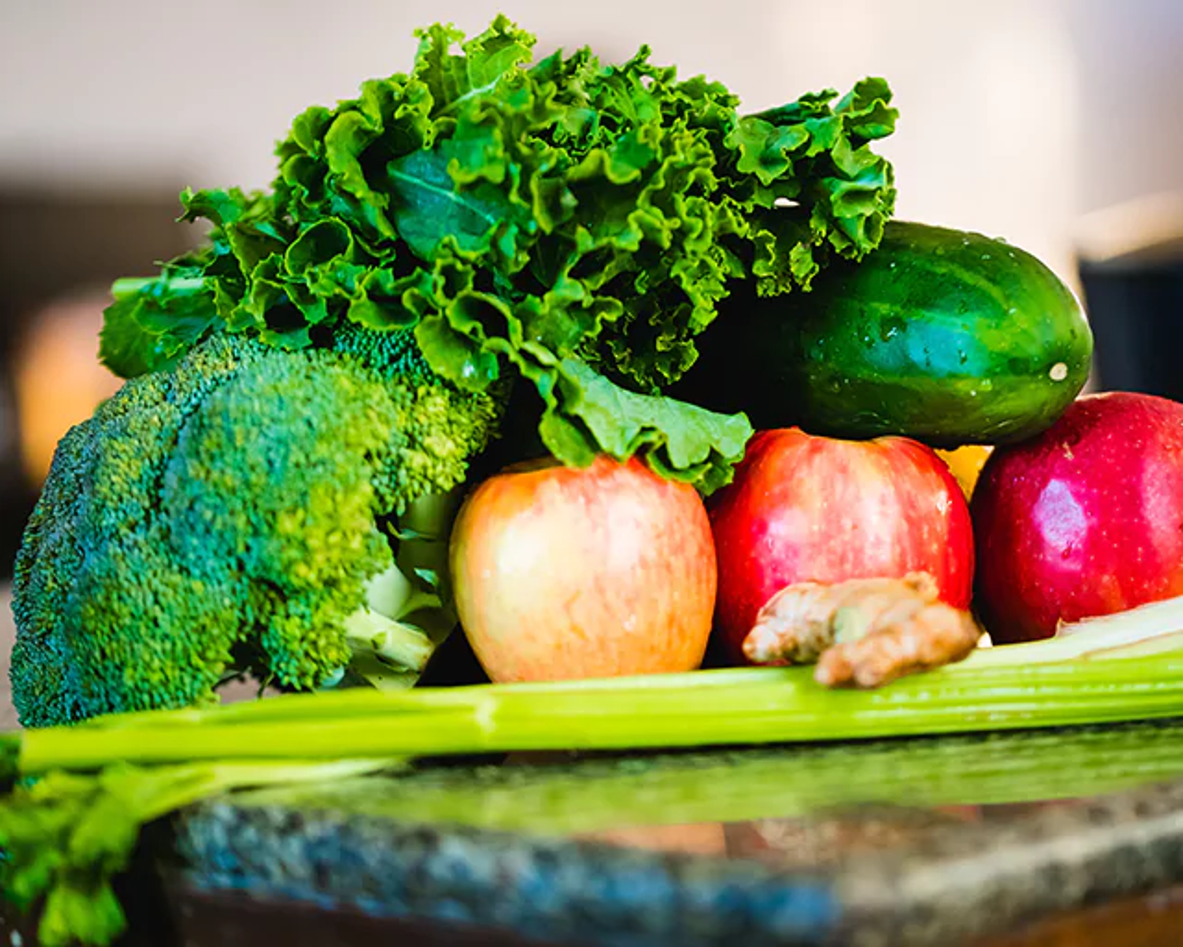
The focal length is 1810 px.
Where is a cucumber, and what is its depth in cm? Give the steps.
Pixel: (904, 344)
Endpoints: (690, 374), (1089, 330)
Size in the image = sqrt((1089 - 690)**2 + (374 - 330)**2) = 401 px
Actual size ~ 13.1 cm
Distance = focal length * actual size / size in the image = 1810 * 13.1 / 401 = 59.1 cm
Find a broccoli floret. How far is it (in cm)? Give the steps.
Pixel: (226, 526)
Endpoints: (12, 670), (444, 385)
Size in the image = sqrt((444 - 12)**2 + (670 - 385)**2) = 518 px
Actual size ~ 14.2 cm
Distance = focal length * actual size / size in the image = 1810 * 14.2 / 518 = 49.6 cm
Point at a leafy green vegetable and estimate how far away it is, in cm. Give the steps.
Pixel: (529, 230)
Endpoints: (119, 285), (890, 196)
Size in the image = sqrt((890 - 119)**2 + (285 - 196)**2) = 776 px
Actual size ~ 22.9 cm
Distance = focal length * actual size / size in the image = 1810 * 22.9 / 776 = 53.4 cm
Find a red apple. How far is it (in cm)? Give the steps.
Pixel: (834, 520)
Endpoints: (716, 539), (965, 504)
Size in the image = sqrt((965 - 716)**2 + (539 - 504)**2) = 251 px
Actual size ~ 7.8 cm
Distance = focal length * actual size / size in the image = 1810 * 7.8 / 251 = 56.2 cm
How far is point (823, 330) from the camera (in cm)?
60.0
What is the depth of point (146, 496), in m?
0.500
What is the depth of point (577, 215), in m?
0.520
